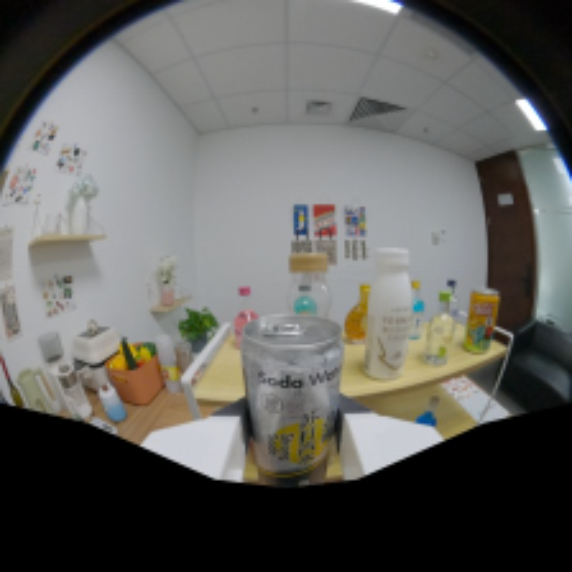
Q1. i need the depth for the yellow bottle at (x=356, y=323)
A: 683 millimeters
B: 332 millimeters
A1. B

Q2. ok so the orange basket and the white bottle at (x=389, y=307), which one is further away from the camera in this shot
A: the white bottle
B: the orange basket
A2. B

